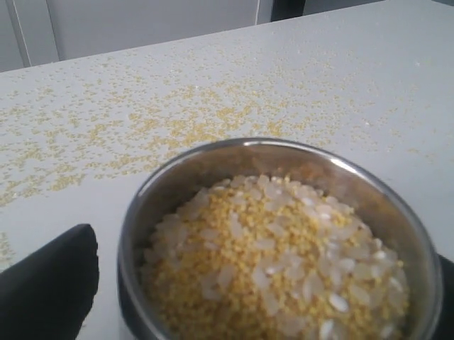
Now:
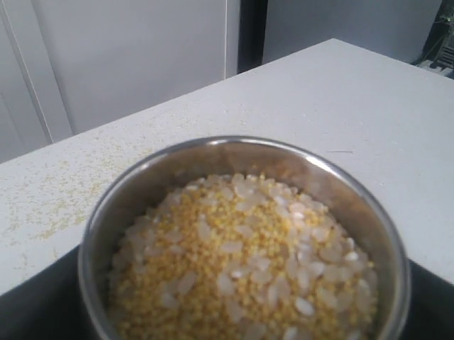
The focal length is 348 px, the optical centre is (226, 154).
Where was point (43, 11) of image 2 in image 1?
out of view
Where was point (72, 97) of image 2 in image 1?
[69, 50]
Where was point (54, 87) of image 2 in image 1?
[48, 34]
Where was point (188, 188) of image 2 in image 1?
moved
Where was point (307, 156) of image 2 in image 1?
moved
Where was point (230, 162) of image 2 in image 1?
moved
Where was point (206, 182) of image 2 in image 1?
moved
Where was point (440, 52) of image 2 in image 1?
out of view
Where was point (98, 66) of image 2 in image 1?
[105, 14]
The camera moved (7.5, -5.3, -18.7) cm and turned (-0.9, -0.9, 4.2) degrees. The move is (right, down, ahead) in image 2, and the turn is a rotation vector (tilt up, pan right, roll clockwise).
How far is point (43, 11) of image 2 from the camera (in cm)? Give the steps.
In image 1: out of view, so can't triangulate
Estimated depth: about 78.0 cm
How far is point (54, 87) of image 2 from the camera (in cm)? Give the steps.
In image 1: (48, 34)
Lens distortion: small
Without the rotation = (48, 34) rotated by (0.9, 0.9, -4.2) degrees = (45, 42)
Shift in y = 42 - 87 = -45 px
Pixels from centre = 42 - 154 = -112 px
Depth = (focal length * move down - pixels from centre * move ahead) / shift = (348 * (-5.3) - (-112) * (-18.7)) / (-45) = (-1844.4 - 2094.4) / (-45) = -3938.8 / (-45) = 87.5 cm
